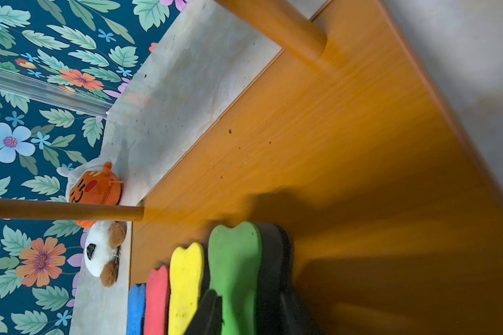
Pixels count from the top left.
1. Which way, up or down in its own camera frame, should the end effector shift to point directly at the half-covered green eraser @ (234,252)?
Head up to aim at the half-covered green eraser @ (234,252).
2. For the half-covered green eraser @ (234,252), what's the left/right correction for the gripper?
About 0.4 centimetres to the left, I think.
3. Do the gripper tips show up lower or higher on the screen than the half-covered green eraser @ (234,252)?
In the photo, the gripper tips appear lower than the half-covered green eraser @ (234,252).
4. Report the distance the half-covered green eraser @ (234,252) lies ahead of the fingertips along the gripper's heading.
Approx. 1.2 centimetres.
